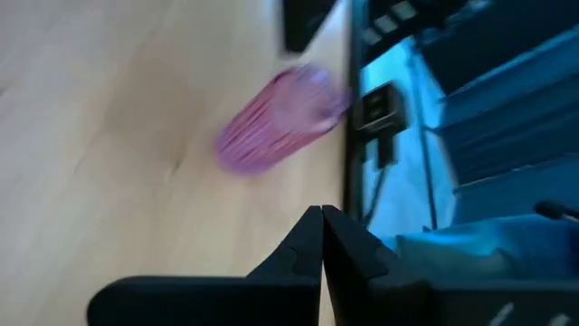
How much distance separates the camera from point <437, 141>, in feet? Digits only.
8.1
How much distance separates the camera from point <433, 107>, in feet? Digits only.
8.8
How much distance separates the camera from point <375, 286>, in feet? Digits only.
0.2
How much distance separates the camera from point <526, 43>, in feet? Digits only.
7.8
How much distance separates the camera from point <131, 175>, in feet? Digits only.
0.5
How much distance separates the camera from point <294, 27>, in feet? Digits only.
0.5
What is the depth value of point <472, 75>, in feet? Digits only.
8.7
